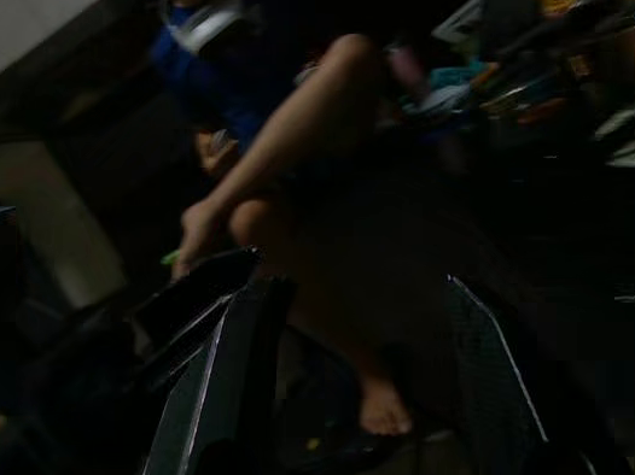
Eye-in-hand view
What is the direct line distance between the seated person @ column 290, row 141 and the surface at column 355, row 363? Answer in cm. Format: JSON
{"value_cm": 44.3}
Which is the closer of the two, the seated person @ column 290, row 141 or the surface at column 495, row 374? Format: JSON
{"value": "surface at column 495, row 374"}
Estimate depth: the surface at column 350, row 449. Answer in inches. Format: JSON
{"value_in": 37.4}
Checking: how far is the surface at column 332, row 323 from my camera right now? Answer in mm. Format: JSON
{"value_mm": 928}
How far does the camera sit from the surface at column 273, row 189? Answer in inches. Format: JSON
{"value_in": 34.9}
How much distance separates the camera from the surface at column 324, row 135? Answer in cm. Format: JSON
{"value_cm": 85.6}
